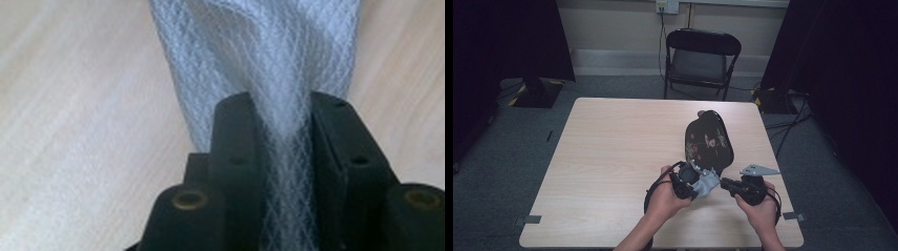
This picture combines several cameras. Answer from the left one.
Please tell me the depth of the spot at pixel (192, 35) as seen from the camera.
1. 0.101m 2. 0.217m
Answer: 1.
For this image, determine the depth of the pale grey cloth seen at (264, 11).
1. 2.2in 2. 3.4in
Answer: 2.
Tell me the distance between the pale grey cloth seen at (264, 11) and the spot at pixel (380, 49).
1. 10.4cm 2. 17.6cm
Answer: 1.
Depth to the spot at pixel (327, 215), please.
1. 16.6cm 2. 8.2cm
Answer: 2.
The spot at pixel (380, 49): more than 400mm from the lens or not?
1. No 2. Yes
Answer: 1.
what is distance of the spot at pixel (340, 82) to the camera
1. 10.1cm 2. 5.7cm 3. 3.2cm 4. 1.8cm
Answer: 1.
